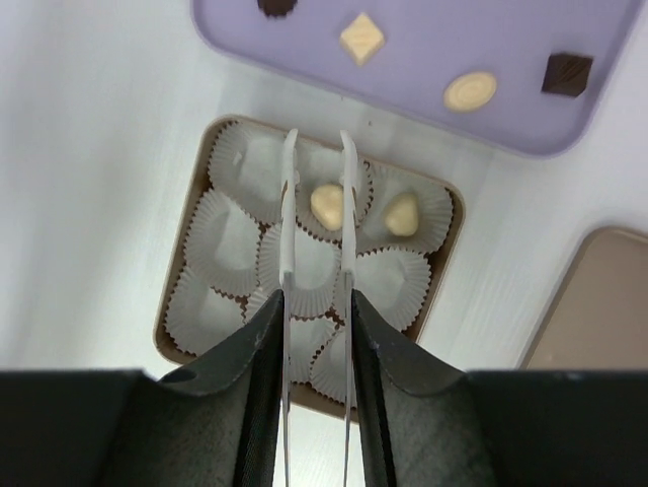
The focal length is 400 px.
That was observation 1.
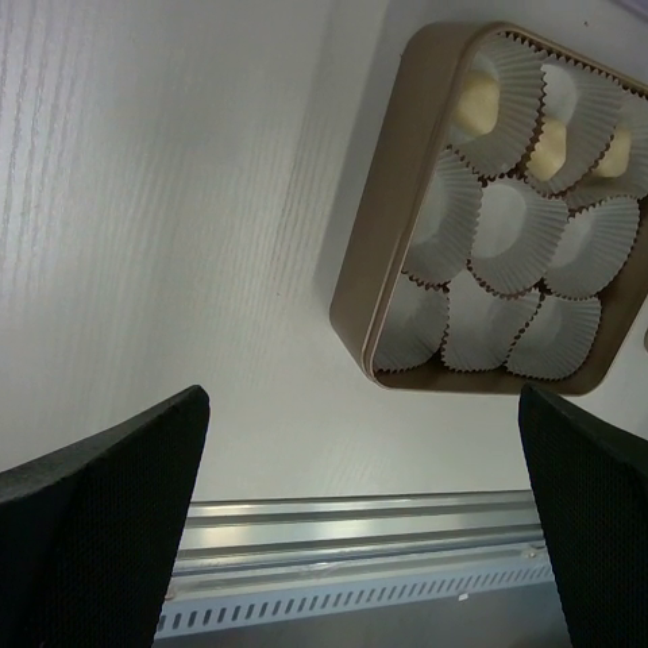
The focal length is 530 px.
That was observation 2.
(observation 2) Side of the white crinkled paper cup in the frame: right.
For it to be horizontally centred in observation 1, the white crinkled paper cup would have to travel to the right.
